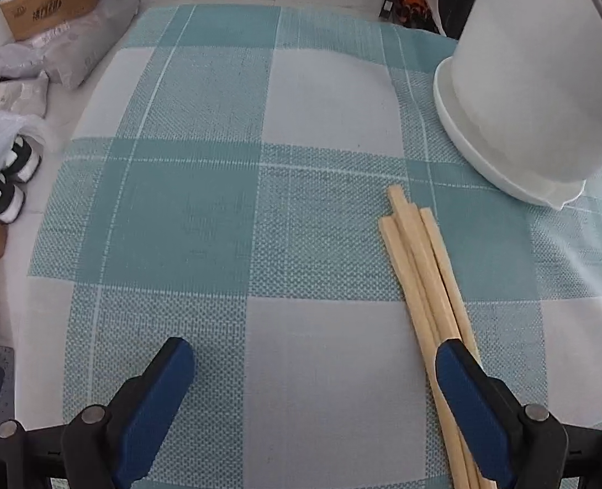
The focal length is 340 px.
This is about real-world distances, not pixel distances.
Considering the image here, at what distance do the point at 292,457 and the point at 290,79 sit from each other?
0.588ft

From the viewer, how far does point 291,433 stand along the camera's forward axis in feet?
0.361

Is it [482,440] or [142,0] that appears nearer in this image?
[482,440]

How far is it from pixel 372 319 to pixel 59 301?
13.0 cm

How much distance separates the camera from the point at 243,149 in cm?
15.1

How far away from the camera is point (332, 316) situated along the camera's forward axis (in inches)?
5.05

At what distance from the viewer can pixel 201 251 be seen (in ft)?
0.430

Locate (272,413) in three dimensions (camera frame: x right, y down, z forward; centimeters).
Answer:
(-1.1, 6.1, 11.2)

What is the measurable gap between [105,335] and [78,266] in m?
0.032

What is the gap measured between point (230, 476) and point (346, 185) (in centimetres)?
12.9

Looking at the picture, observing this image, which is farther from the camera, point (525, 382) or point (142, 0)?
point (142, 0)

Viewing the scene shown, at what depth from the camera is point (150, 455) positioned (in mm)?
69

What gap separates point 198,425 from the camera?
0.350ft

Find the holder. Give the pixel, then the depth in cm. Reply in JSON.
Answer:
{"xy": [552, 44], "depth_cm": 8.3}

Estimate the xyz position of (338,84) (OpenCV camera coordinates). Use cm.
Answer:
(2.0, -8.9, 17.4)

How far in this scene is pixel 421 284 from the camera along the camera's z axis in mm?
134

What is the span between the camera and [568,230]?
0.521 feet
